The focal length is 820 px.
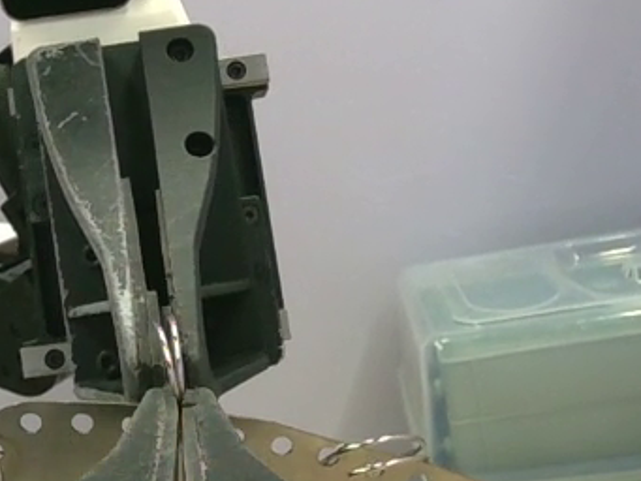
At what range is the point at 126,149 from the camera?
0.218 meters

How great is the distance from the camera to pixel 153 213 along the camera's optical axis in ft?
0.673

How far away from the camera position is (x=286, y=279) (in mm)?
754

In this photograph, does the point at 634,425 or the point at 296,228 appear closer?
the point at 634,425

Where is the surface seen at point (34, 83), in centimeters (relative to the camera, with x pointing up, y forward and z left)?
(4.4, 21.9, 8.0)

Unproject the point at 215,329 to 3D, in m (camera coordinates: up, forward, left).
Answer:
(-0.025, 0.230, 0.030)

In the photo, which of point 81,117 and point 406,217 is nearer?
point 81,117

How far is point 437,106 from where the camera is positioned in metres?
0.727

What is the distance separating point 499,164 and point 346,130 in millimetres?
136

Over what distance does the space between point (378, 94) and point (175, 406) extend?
62.0 cm

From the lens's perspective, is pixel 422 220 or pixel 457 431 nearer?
pixel 457 431

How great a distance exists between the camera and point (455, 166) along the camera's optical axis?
0.740 meters

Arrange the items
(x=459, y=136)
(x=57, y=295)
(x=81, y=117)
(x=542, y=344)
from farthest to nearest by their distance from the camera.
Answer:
1. (x=459, y=136)
2. (x=542, y=344)
3. (x=57, y=295)
4. (x=81, y=117)

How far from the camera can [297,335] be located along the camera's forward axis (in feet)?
2.515

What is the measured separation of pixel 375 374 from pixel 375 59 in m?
0.287

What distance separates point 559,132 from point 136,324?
63.2 cm

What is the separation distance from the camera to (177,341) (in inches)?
6.53

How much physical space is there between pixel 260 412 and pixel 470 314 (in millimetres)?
272

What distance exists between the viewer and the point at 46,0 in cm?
24.5

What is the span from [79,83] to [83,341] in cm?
7.1

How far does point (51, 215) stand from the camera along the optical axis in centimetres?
22.3

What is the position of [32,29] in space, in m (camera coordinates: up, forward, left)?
(0.068, 0.250, 0.092)

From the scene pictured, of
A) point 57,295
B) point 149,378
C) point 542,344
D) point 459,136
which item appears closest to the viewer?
point 149,378
